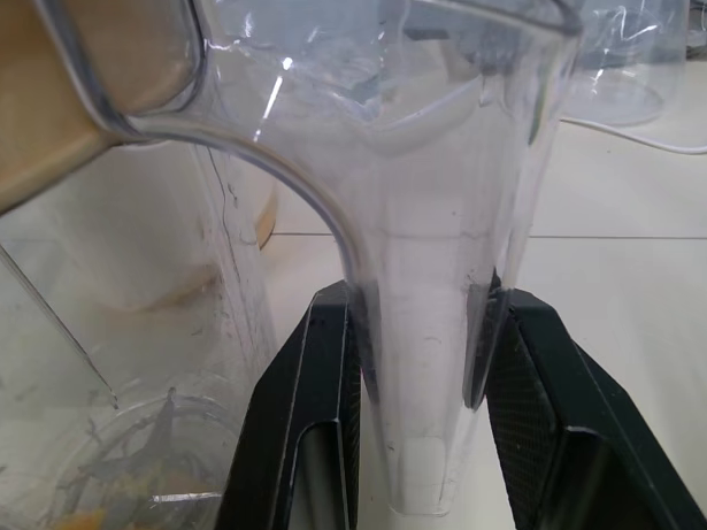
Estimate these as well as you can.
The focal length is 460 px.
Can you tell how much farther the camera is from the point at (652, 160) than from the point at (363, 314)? 25.0 cm
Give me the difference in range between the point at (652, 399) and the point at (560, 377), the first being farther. 12.2 cm
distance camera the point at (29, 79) 6.4 cm
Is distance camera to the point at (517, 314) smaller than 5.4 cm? No
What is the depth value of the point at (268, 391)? 6.3 cm
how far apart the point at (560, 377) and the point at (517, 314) 1.2 cm
